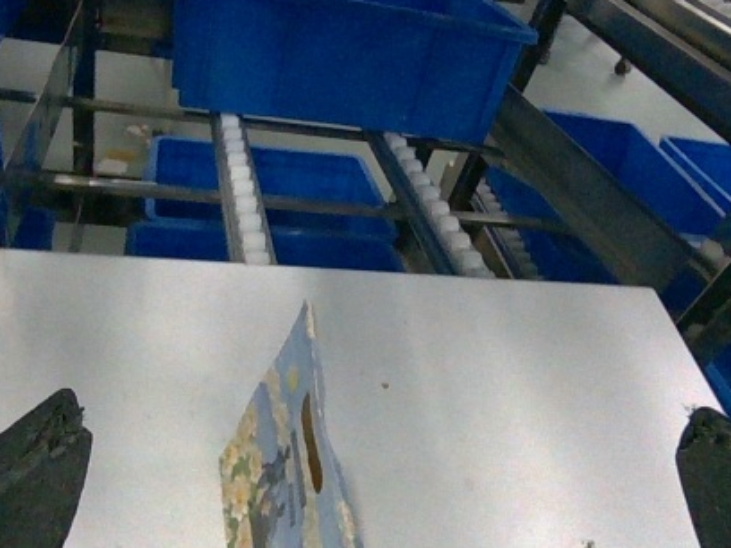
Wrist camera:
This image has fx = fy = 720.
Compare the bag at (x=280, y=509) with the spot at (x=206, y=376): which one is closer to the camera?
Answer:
the bag at (x=280, y=509)
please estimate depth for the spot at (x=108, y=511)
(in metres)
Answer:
0.388 metres
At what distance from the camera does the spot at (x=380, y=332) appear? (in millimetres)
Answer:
537 millimetres
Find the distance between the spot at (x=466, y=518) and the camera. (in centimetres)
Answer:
44.6 centimetres
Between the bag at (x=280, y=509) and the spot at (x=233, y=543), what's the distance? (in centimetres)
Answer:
6.9 centimetres
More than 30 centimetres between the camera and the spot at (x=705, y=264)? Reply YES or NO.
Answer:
YES
